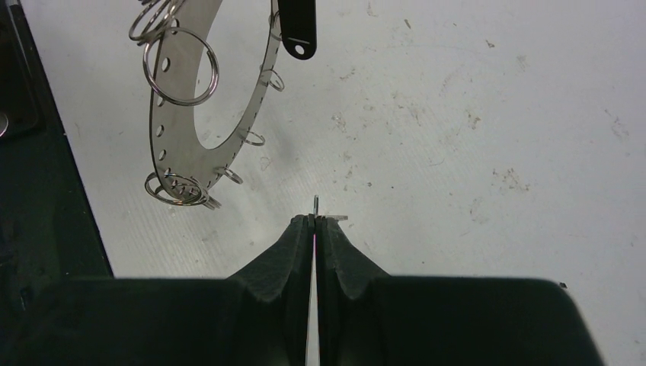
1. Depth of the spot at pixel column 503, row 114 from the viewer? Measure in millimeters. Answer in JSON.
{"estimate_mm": 332}
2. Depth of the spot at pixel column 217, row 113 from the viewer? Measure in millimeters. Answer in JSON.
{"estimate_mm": 303}
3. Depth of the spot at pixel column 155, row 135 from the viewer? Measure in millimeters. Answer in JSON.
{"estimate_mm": 119}
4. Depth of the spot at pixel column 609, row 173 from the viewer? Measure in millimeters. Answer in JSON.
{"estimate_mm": 325}
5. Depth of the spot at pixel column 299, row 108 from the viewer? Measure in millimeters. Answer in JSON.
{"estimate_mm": 312}
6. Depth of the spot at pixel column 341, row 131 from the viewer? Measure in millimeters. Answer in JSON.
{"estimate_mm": 310}
